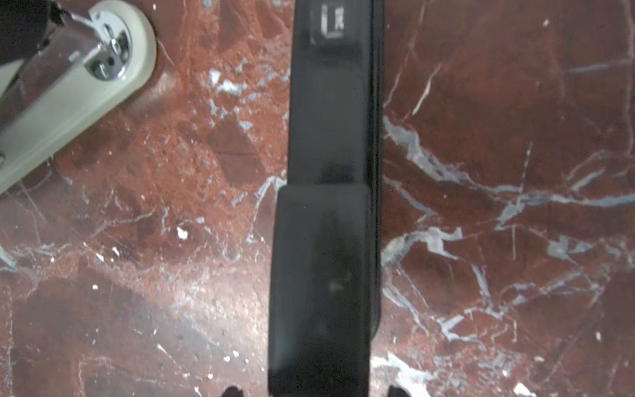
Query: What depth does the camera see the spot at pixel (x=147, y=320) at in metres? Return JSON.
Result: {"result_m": 0.166}
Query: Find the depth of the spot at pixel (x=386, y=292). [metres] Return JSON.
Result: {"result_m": 0.141}
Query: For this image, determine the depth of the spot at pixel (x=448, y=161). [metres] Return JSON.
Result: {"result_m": 0.133}
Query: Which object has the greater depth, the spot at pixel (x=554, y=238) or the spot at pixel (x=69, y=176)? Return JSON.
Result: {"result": "spot at pixel (x=69, y=176)"}
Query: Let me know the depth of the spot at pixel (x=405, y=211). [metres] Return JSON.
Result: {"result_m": 0.138}
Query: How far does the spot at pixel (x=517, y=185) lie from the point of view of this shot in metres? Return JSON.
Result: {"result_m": 0.129}
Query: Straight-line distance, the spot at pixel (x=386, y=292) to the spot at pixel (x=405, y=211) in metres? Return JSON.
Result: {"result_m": 0.036}
